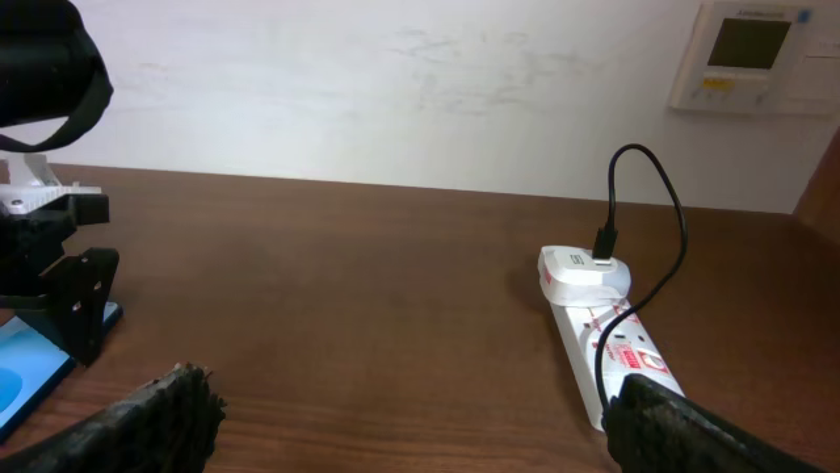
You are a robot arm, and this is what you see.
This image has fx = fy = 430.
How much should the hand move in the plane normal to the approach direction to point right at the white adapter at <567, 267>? right: 4.9 inches, down: 4.0 inches
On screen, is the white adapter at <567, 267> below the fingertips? no
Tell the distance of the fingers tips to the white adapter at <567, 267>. 11.4 inches
